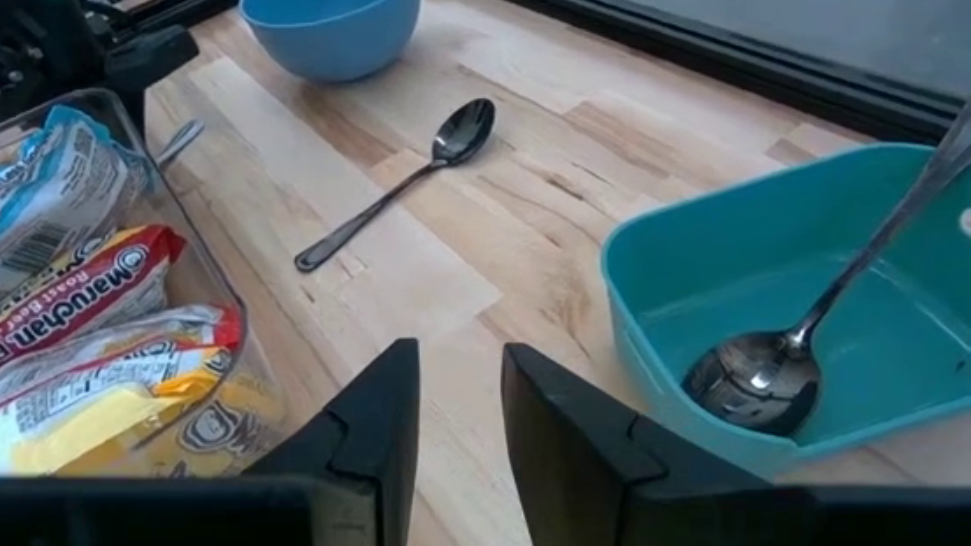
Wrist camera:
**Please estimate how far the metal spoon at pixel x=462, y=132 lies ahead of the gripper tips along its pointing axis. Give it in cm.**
29.1

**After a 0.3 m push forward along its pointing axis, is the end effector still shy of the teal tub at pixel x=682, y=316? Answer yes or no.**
No.

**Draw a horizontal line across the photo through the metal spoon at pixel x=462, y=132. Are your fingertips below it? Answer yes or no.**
Yes.

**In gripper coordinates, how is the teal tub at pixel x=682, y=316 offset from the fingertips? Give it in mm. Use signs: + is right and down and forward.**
+120, +62, +151

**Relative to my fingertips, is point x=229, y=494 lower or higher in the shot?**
Lower.

